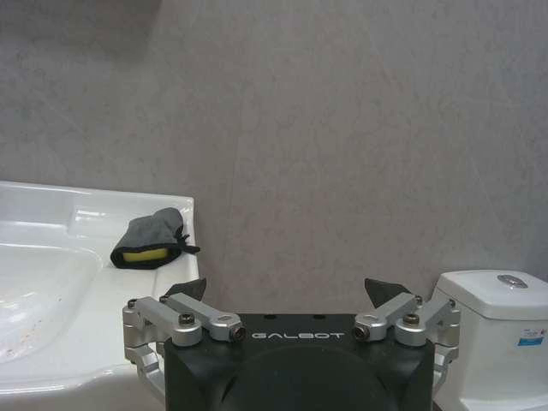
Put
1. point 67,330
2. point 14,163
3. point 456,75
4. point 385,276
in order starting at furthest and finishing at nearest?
point 385,276 → point 456,75 → point 14,163 → point 67,330

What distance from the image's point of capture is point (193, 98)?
0.655 metres

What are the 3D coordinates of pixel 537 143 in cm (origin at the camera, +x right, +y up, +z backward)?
(72.0, 17.6, -88.4)

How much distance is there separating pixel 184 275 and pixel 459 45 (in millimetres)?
778

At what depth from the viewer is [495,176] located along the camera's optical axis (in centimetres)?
88.0

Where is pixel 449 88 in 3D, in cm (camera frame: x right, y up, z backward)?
(42.6, 28.4, -77.8)

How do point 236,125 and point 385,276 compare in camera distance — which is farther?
point 385,276

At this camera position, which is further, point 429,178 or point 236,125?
point 429,178

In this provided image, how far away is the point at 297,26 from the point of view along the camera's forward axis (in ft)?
2.163

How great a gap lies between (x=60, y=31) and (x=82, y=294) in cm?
44.0

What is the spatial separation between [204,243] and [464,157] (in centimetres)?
68.2

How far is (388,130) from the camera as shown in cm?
77.2

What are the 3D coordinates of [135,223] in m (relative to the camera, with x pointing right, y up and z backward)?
(-0.232, -0.026, -0.579)

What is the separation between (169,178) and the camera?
687 mm

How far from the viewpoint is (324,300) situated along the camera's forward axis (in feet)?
2.843

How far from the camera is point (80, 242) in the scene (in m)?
0.578

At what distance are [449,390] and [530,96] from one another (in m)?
0.791

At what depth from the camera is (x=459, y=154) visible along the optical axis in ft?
2.741

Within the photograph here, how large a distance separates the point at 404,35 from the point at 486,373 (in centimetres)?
84.4

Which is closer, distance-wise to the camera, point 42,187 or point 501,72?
point 42,187

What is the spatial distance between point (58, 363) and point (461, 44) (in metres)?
0.933

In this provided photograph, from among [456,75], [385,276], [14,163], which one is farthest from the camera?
[385,276]

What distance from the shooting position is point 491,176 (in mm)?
877
